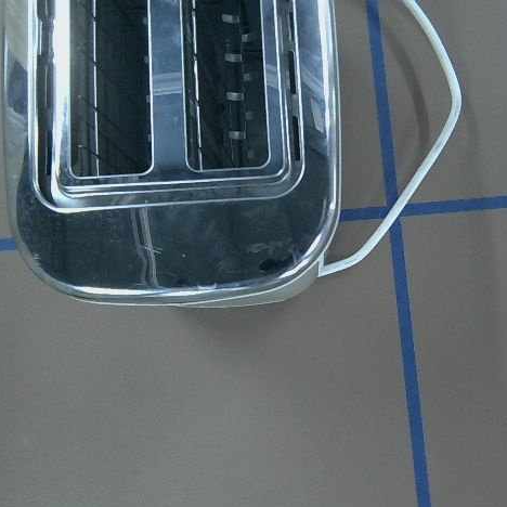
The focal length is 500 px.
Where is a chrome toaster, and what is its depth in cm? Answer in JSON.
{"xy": [170, 141], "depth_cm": 22.4}
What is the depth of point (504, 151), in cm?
41.1
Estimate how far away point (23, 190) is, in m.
0.224
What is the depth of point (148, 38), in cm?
23.1
